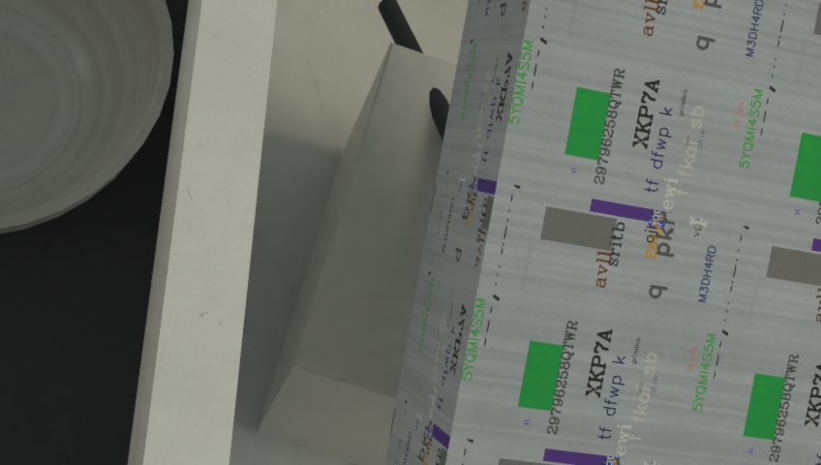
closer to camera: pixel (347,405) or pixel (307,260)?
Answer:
Pixel (347,405) is closest.
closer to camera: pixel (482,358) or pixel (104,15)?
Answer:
Pixel (482,358) is closest.
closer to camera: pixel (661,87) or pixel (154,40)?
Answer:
Pixel (661,87) is closest.
